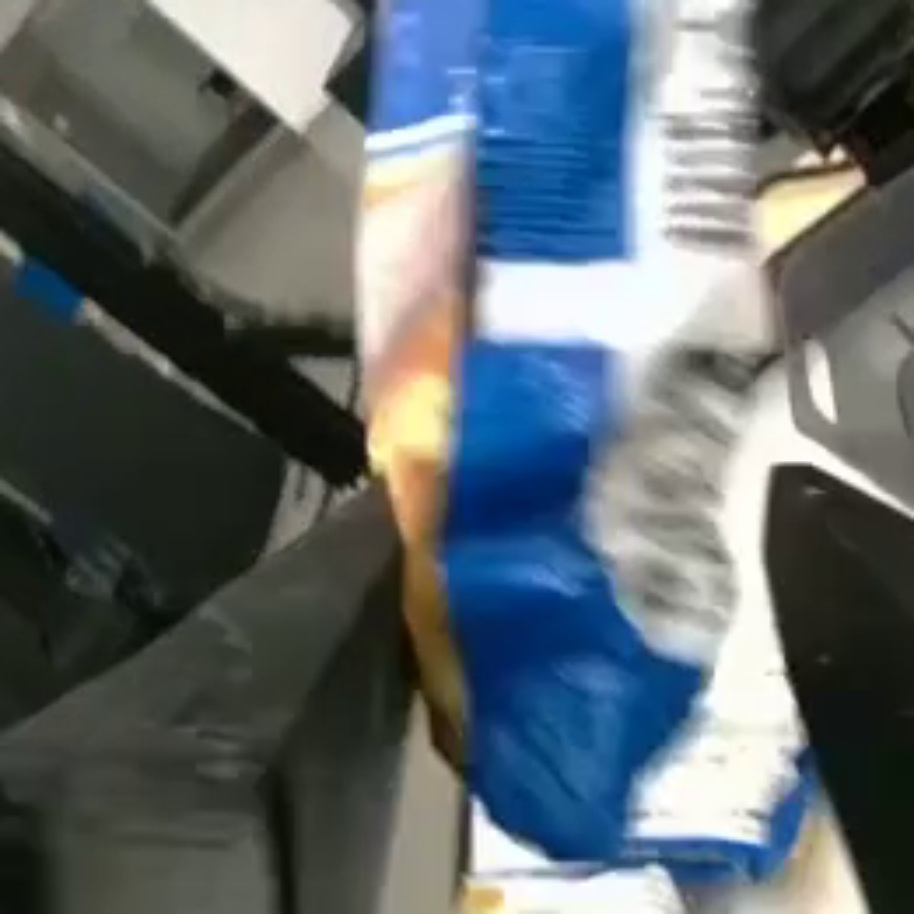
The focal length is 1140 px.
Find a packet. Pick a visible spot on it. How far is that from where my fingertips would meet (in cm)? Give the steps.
Where the fingertips would meet: pixel (590, 510), depth ≈ 10.9 cm
Packet: pixel (565, 306), depth ≈ 8.8 cm
Ahead = object depth − fingertip depth = 8.8 − 10.9 = -2.1 cm
Right of the fingertips ≈ -0.4 cm
Down from the fingertips ≈ -1.9 cm
Total distance = √(ahead² + right² + down²) = √((-2.1)² + (-0.4)² + (-1.9)²) = 2.9 cm
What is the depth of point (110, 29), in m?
4.765
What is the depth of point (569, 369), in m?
0.086
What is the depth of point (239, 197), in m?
5.177
